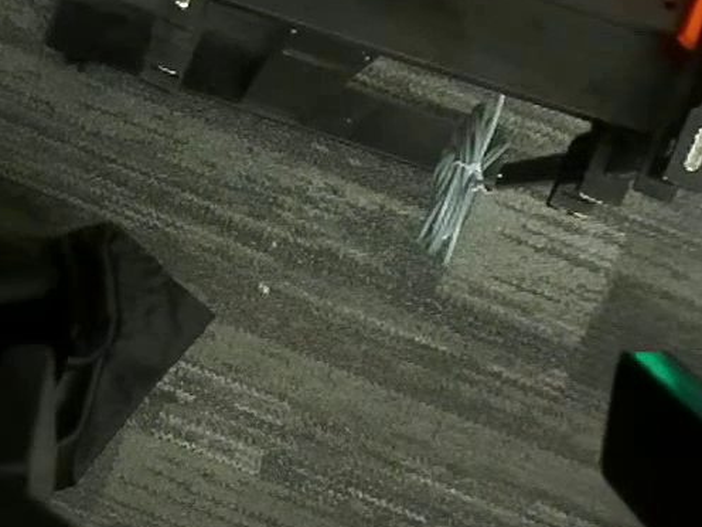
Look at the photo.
What distance separates the spot at pixel (273, 182) from the camera, in meters?
=> About 1.44 meters
Can you tell me whether the spot at pixel (70, 206) or the spot at pixel (692, 170) is closer to the camera?
=> The spot at pixel (692, 170)
How far is the spot at pixel (319, 495) from where the picture was taken, in meters?
=> About 1.47 meters
